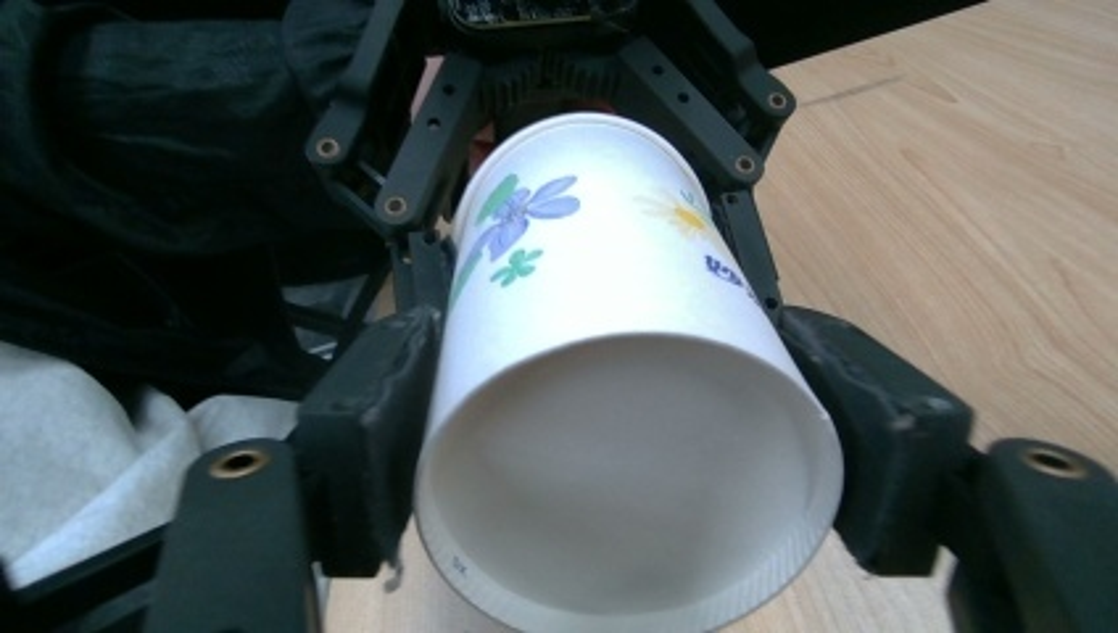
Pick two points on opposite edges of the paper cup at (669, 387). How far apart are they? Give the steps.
True span: about 4.9 cm
Edge pixels: (441, 354), (822, 410)
Apparent span = sqrt((822 - 441)^2 + (410 - 354)^2) = 385 px
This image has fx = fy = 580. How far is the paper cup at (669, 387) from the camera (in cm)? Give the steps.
Distance = focal length * true span / apparent span = 580 * 4.9 / 385 = 7.4 cm
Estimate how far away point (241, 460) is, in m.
0.07
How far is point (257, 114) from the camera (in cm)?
27.0
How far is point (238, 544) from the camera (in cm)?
5.5
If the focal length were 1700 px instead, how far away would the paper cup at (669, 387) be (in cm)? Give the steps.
Distance = focal length * true span / apparent span = 1700 * 4.9 / 385 = 21.6 cm
